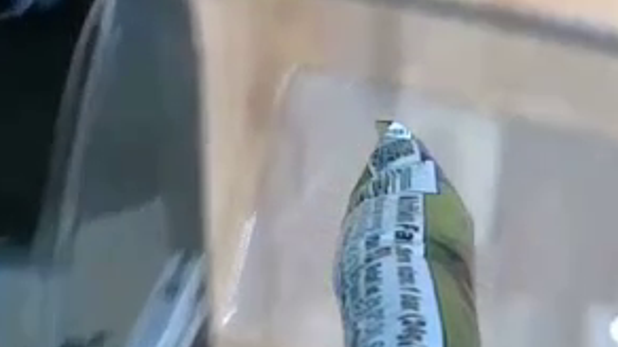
<question>Using depth, how far is the point at x=318, y=280 from the granola bar at x=398, y=326?</question>
<answer>214 mm</answer>
<question>Check if the point at x=180, y=123 is closer to camera than the granola bar at x=398, y=326.</question>
<answer>nope</answer>
<question>Distance of the point at x=229, y=248 from the lens?</question>
<answer>313 mm</answer>
<question>Depth estimate for the point at x=240, y=193, please.</question>
<answer>312 mm</answer>
<question>what depth is the point at x=331, y=238 at</question>
<answer>291 mm</answer>
